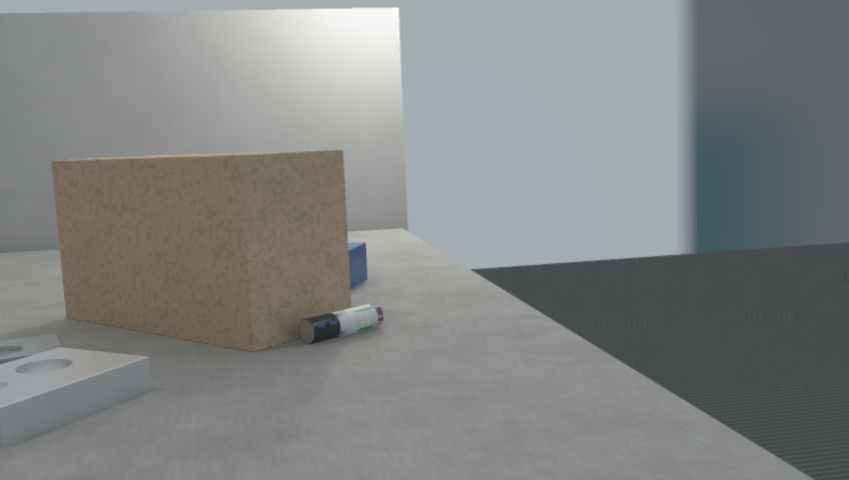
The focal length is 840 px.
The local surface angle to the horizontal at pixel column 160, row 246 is 90 deg.
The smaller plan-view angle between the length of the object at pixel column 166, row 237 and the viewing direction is 52 deg.
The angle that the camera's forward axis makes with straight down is 83 deg.
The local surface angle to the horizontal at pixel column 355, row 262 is 90 deg.
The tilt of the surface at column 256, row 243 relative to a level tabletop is 90 deg.
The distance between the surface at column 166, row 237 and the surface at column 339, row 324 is 14.3 centimeters.
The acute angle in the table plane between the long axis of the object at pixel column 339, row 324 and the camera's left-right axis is 46 deg.
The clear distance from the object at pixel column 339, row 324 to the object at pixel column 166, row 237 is 0.7 centimeters.
